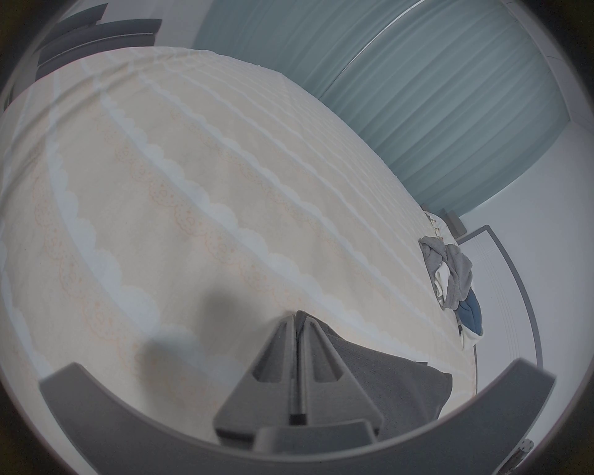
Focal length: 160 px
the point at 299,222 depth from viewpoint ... 15 cm
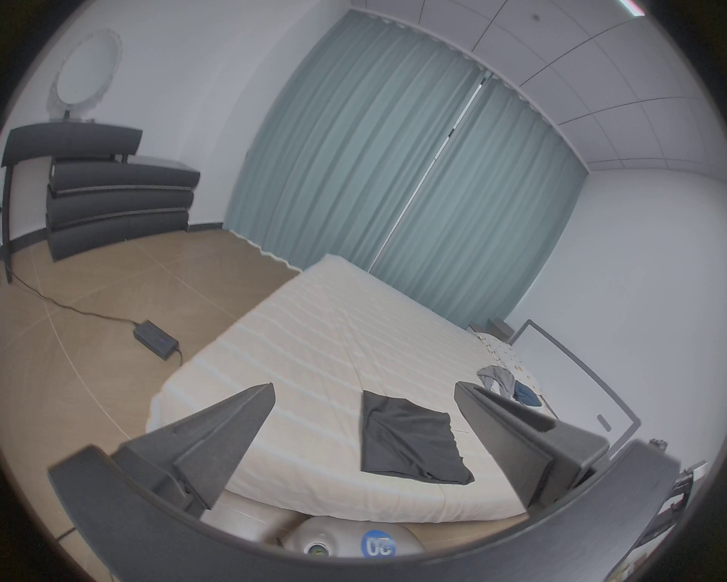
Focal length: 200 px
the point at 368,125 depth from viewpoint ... 143 cm
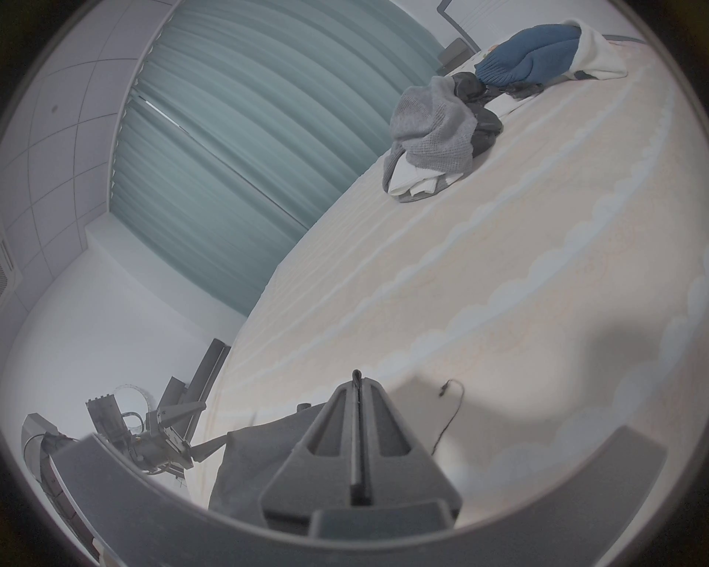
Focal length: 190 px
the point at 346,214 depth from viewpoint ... 58 cm
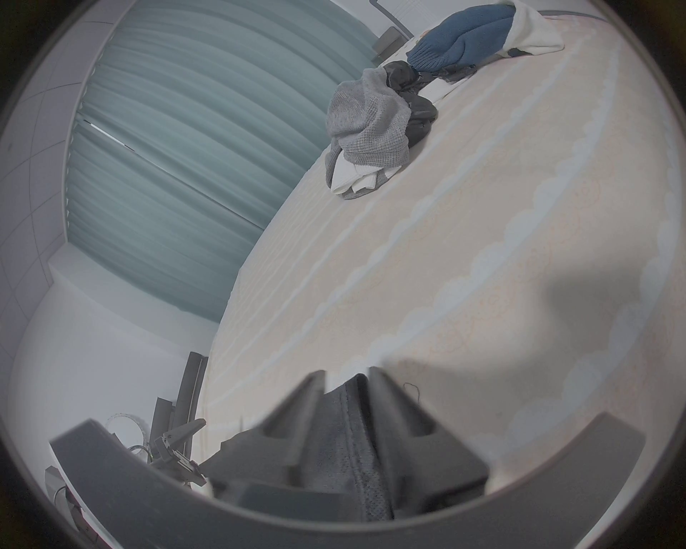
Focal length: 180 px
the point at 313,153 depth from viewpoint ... 116 cm
